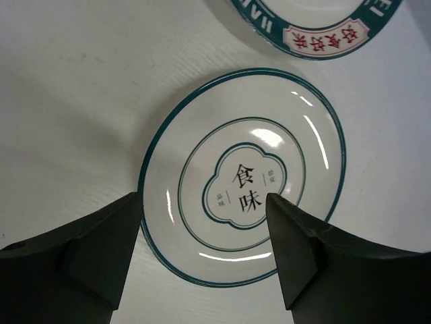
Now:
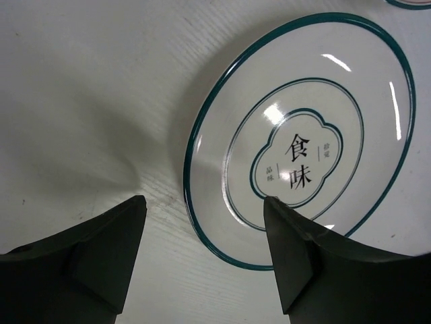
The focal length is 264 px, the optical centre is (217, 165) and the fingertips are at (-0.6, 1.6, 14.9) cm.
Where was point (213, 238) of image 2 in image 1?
[174, 261]
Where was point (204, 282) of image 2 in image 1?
[173, 301]
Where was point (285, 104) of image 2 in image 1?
[225, 141]
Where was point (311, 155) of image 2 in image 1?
[257, 181]
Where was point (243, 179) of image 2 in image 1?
[196, 206]
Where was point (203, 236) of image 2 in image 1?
[164, 260]
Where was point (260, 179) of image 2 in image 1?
[212, 205]
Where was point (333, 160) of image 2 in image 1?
[279, 184]
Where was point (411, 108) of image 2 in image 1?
[342, 137]
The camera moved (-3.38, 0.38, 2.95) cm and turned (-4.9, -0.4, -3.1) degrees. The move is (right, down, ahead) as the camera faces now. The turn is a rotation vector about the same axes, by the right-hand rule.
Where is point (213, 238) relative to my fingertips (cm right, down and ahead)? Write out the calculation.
Match in image 1: (174, 261)
Lens distortion: small
Corrected for the turn = (174, 261) rotated by (4.9, 0.4, 3.1) degrees = (173, 234)
Shift in x = 173 − 213 = -40 px
Pixels from centre = 173 − 217 = -44 px
Depth = (focal length × move right − pixels from centre × move ahead) ÷ shift = (264 × (-3.38) − (-44) × 2.95) ÷ (-40) = (-892.32 − (-129.8)) ÷ (-40) = -762.52 ÷ (-40) = 19.1 cm
Right of the camera = (x − centre x) × depth ÷ focal length = (213 − 217) × 19.1 ÷ 264 = -0.3 cm
Down from the camera = (y − centre y) × depth ÷ focal length = (238 − 165) × 19.1 ÷ 264 = 5.3 cm
From the fingertips = (right, down, depth) − fingertips = (-0.3, 5.3, 19.1) − (-0.6, 1.6, 14.9) = (0.3, 3.7, 4.2) cm
Between the fingers? no
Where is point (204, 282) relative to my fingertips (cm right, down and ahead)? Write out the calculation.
Match in image 1: (173, 301)
Lens distortion: small
Corrected for the turn = (173, 301) rotated by (4.9, 0.4, 3.1) degrees = (170, 271)
Shift in x = 170 − 204 = -34 px
Pixels from centre = 170 − 217 = -47 px
Depth = (focal length × move right − pixels from centre × move ahead) ÷ shift = (264 × (-3.38) − (-47) × 2.95) ÷ (-34) = (-892.32 − (-138.65)) ÷ (-34) = -753.67 ÷ (-34) = 22.2 cm
Right of the camera = (x − centre x) × depth ÷ focal length = (204 − 217) × 22.2 ÷ 264 = -1.1 cm
Down from the camera = (y − centre y) × depth ÷ focal length = (282 − 165) × 22.2 ÷ 264 = 9.8 cm
From the fingertips = (right, down, depth) − fingertips = (-1.1, 9.8, 22.2) − (-0.6, 1.6, 14.9) = (-0.5, 8.2, 7.3) cm
Between the fingers? no
